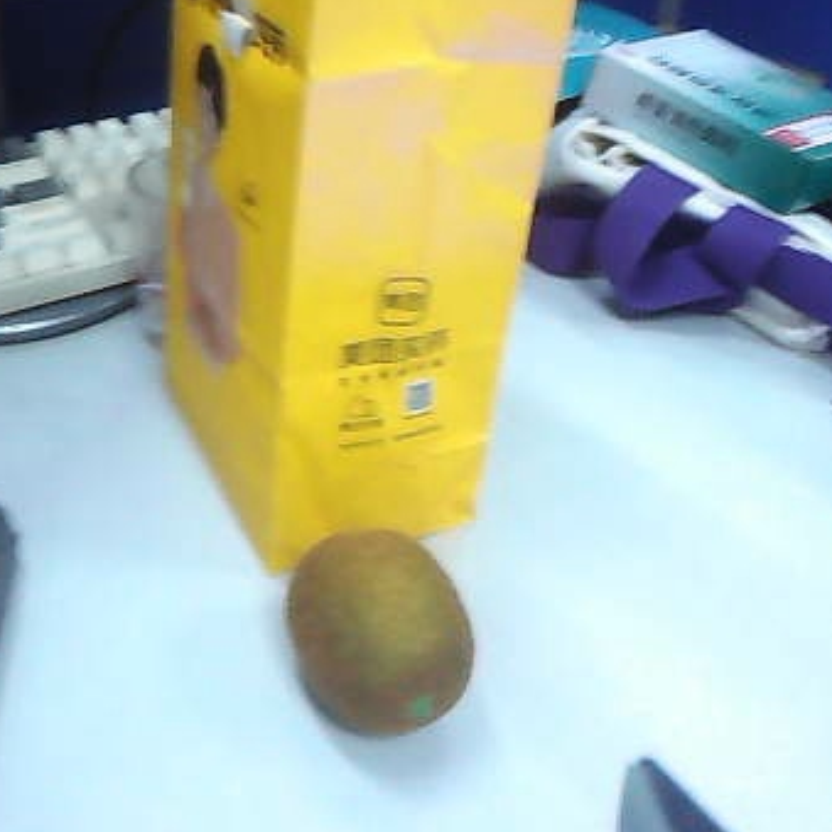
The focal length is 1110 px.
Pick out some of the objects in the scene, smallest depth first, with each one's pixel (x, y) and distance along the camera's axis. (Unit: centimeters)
brown kiwi fruit: [381, 634], 35.8 cm
teal box: [597, 28], 84.0 cm

